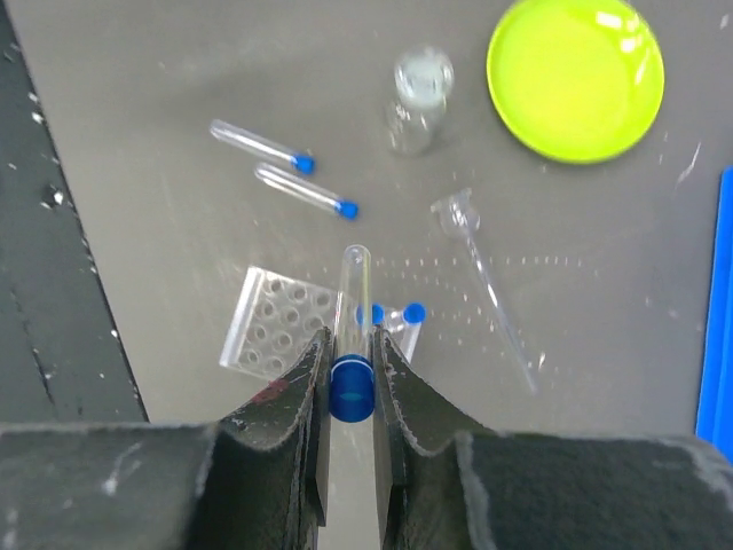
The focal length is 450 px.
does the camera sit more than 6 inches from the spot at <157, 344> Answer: yes
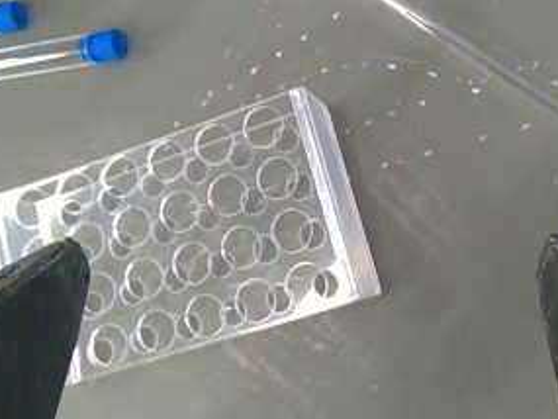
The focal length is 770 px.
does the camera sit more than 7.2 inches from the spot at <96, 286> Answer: yes
